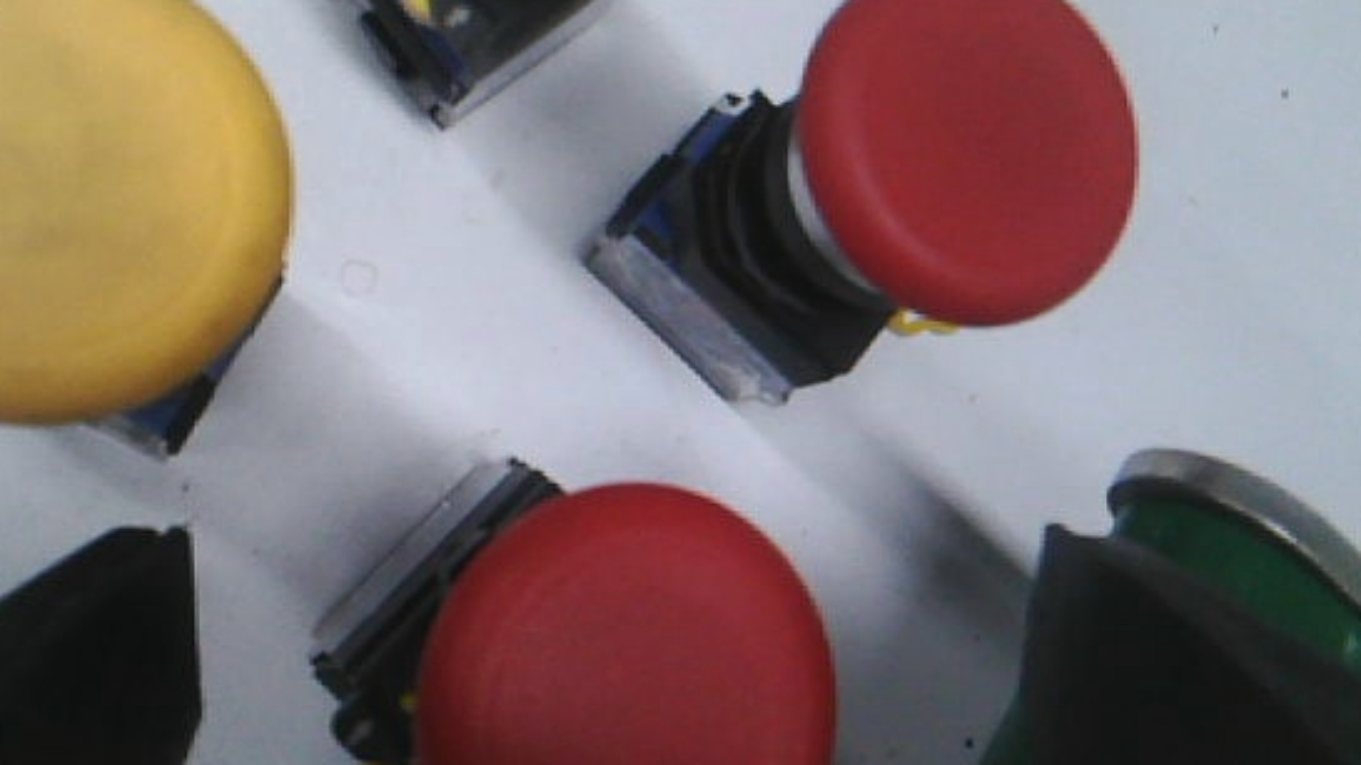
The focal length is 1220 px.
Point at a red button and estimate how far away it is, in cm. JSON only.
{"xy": [629, 708], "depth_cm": 10.5}
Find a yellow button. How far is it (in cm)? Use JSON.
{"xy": [58, 180], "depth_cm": 9.4}
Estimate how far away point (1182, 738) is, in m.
0.084
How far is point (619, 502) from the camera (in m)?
0.109
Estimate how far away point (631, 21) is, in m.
0.196
